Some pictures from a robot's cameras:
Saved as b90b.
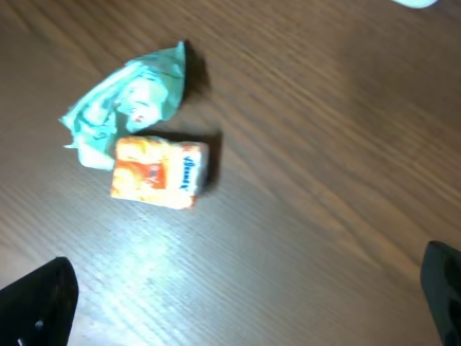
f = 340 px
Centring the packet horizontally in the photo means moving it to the right.
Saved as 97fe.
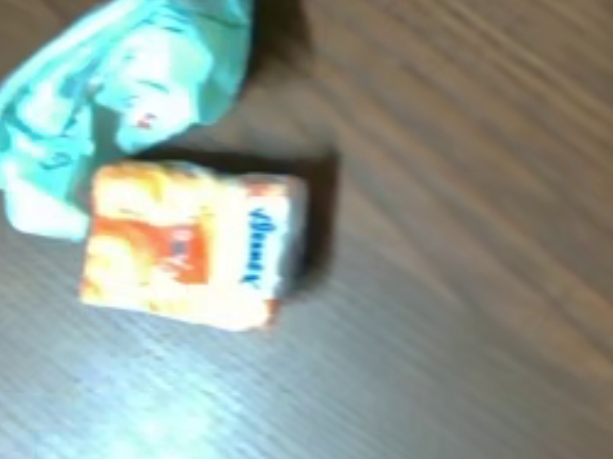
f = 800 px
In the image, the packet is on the left.
